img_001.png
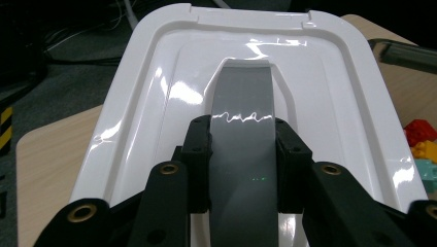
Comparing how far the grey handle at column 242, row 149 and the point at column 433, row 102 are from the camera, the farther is the point at column 433, row 102.
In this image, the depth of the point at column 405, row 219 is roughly 0.06 m.
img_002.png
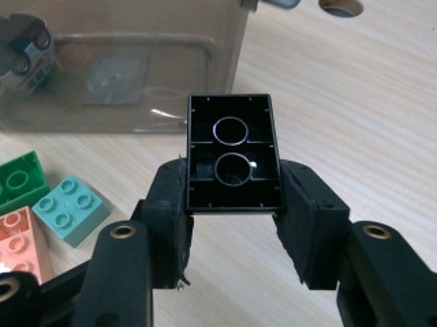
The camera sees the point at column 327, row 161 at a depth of 0.22 m.
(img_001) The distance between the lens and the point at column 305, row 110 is 0.17 m.
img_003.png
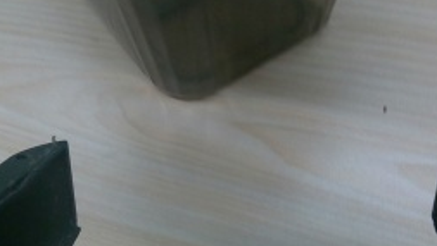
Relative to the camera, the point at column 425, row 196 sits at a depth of 0.18 m.
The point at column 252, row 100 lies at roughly 0.21 m from the camera.
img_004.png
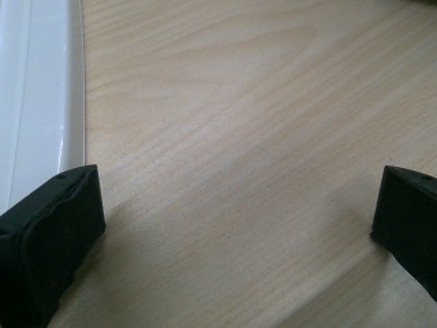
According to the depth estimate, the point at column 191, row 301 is 0.09 m from the camera.
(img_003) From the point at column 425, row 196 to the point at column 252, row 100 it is 0.10 m.
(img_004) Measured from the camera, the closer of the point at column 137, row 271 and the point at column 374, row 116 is the point at column 137, row 271.
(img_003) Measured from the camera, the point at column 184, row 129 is 0.20 m away.
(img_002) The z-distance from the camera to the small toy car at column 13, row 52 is 0.15 m.
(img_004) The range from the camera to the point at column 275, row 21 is 0.15 m.
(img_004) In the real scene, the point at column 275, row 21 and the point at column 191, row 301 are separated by 0.13 m, point to point.
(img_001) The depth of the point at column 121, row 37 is 1.64 m.
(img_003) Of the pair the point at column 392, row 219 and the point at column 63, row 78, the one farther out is the point at column 63, row 78.
